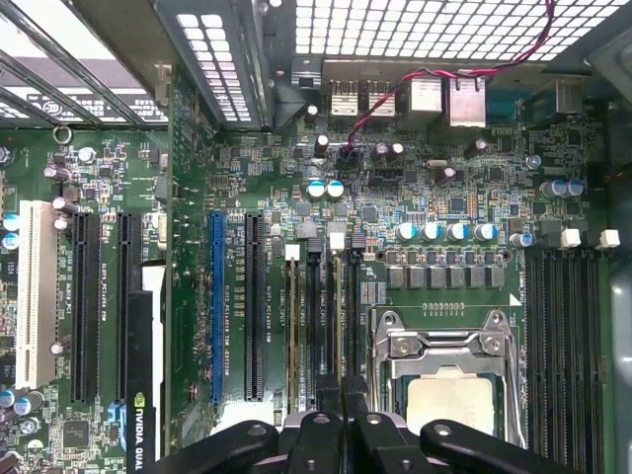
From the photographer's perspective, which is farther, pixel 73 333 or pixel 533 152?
pixel 533 152

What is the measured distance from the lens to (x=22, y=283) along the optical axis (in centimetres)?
17.6

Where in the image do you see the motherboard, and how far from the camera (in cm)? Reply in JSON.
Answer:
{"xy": [454, 189], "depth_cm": 20.4}

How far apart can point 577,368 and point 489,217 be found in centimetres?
9.1

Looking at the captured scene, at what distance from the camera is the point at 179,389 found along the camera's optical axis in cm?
13.2

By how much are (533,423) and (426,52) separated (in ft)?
0.616

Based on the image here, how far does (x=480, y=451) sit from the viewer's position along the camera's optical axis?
0.084 metres

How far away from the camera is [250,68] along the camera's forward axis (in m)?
0.135

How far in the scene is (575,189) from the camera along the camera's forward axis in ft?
0.650

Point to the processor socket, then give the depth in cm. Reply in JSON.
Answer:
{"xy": [446, 341], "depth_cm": 19.6}

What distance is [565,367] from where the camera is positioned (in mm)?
201

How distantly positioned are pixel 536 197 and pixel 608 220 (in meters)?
0.042

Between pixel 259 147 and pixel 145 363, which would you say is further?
pixel 259 147

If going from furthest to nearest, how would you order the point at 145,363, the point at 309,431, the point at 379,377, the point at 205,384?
the point at 379,377 → the point at 205,384 → the point at 145,363 → the point at 309,431

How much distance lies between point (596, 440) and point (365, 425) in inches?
6.79

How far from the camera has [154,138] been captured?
0.646ft

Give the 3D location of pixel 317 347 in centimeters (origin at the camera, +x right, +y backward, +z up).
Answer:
(0.2, -19.5, -5.2)

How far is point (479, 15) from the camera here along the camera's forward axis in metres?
0.137

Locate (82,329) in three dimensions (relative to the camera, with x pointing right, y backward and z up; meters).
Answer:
(-0.109, -0.183, -0.041)
